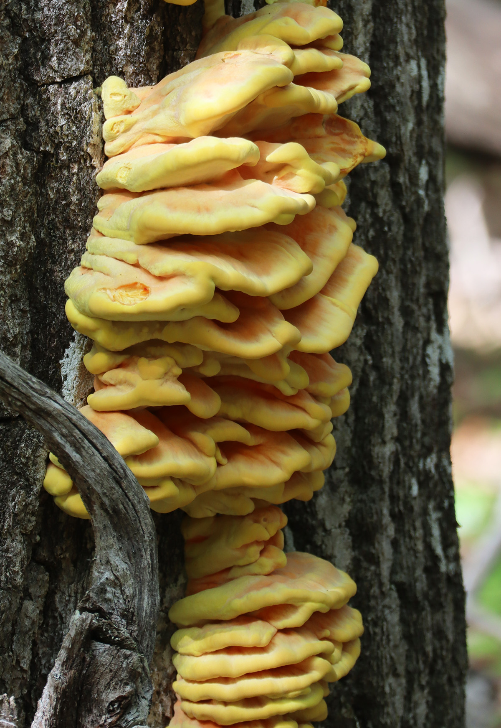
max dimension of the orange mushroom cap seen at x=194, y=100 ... 14.0 cm
